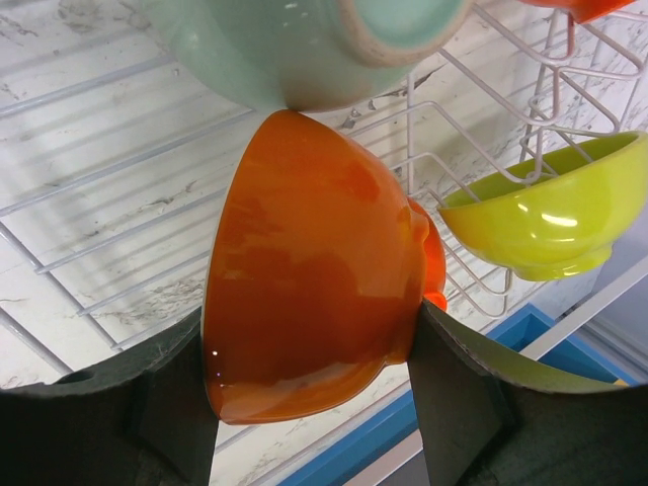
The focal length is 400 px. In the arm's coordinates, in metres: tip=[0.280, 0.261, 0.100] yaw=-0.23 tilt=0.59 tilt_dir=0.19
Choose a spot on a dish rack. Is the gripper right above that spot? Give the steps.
Dish rack: pixel (147, 286)
Where the gripper would land: (317, 299)
Error right in the picture ≈ -0.052 m
Error up in the picture ≈ -0.039 m (as if seen from straight overhead; perspective puts the point's pixel above the landing spot)
Picture right, in the arm's axes = (cos(yaw), sin(yaw)) = (cos(-0.23), sin(-0.23)) = (0.974, -0.228)
Picture up, in the arm's axes = (-sin(yaw), cos(yaw)) = (0.228, 0.974)
Move = error right × picture right + error up × picture up = -0.052 × (0.974, -0.228) + (-0.039) × (0.228, 0.974) = (-0.060, -0.026) m
New position = tip + move = (0.280, 0.261) + (-0.060, -0.026) = (0.220, 0.235) m
Length of the move = √((-0.060)² + (-0.026)²) = 0.065 m
Lined up (within 0.02 m)? 0.065 ≥ 0.02, so no
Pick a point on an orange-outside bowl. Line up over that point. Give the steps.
Orange-outside bowl: pixel (327, 260)
Where the gripper would land: (317, 299)
Error right in the picture ≈ -0.010 m (as if seen from straight overhead; perspective puts the point's pixel right of the landing spot)
Error up in the picture ≈ 0.039 m
Picture right, in the arm's axes = (cos(yaw), sin(yaw)) = (cos(-0.23), sin(-0.23)) = (0.974, -0.228)
Picture up, in the arm's axes = (-sin(yaw), cos(yaw)) = (0.228, 0.974)
Move = error right × picture right + error up × picture up = -0.010 × (0.974, -0.228) + 0.039 × (0.228, 0.974) = (-0.001, 0.040) m
New position = tip + move = (0.280, 0.261) + (-0.001, 0.040) = (0.279, 0.301) m
Length of the move = √((-0.001)² + 0.040²) = 0.040 m
Lined up before moving (within 0.02 m)? 0.040 ≥ 0.02, so no
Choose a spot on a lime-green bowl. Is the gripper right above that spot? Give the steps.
Lime-green bowl: pixel (550, 230)
Where the gripper would land: (317, 299)
Error right in the picture ≈ 0.125 m
Error up in the picture ≈ -0.005 m (as if seen from straight overhead; perspective puts the point's pixel above the landing spot)
Picture right, in the arm's axes = (cos(yaw), sin(yaw)) = (cos(-0.23), sin(-0.23)) = (0.974, -0.228)
Picture up, in the arm's axes = (-sin(yaw), cos(yaw)) = (0.228, 0.974)
Move = error right × picture right + error up × picture up = 0.125 × (0.974, -0.228) + (-0.005) × (0.228, 0.974) = (0.121, -0.033) m
New position = tip + move = (0.280, 0.261) + (0.121, -0.033) = (0.401, 0.228) m
Length of the move = √(0.121² + (-0.033)²) = 0.125 m
Lined up (within 0.02 m)? 0.125 ≥ 0.02, so no
